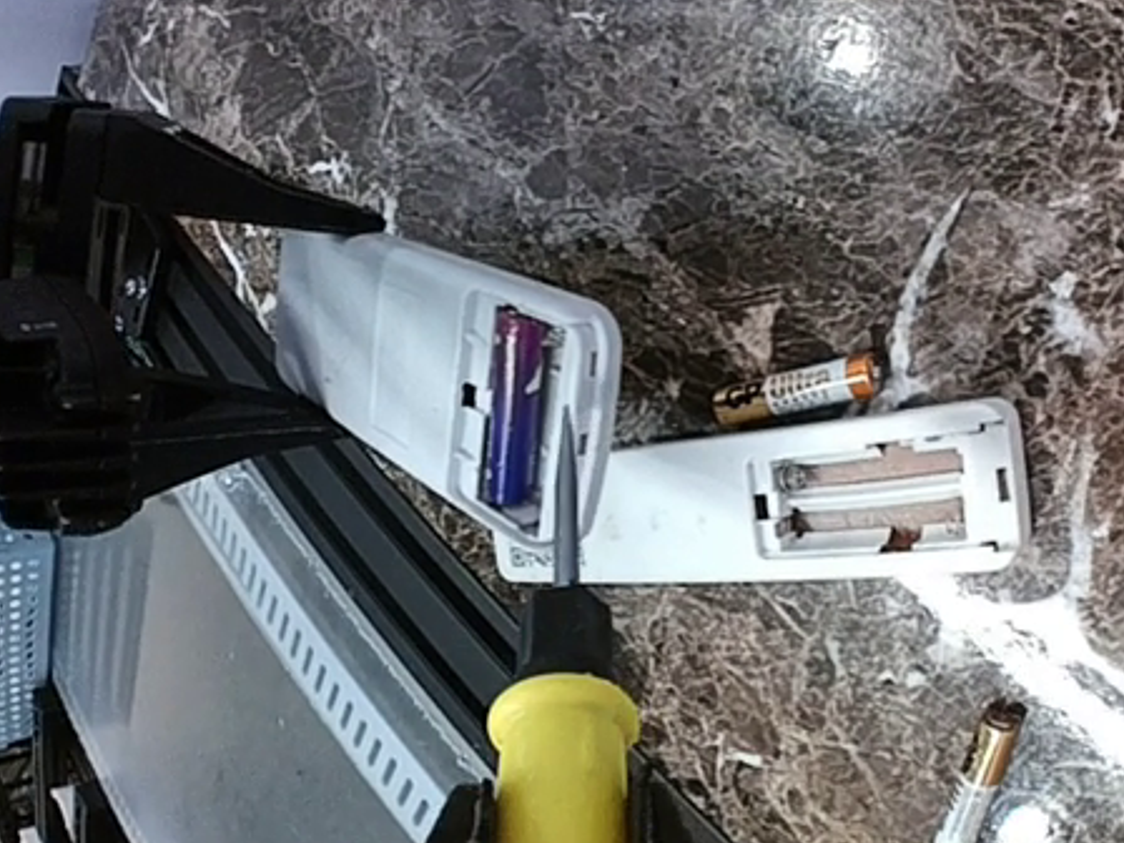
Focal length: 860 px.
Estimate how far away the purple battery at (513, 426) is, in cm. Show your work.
True span ≈ 4.1 cm
Edges: (507, 505), (523, 315)
Span in the image = √((523 - 507)² + (505 - 315)²) = 191 px
Distance from the camera = focal length · true span / span in the image = 860 · 4.1 / 191 = 18.5 cm
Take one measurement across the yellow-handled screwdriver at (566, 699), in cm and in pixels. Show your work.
True span ≈ 1.7 cm
Edges: (495, 699), (630, 699)
Span in the image = 630 - 495 = 135 px
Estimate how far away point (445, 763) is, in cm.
29.9
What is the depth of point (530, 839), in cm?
7.8
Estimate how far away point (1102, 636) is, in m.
0.159
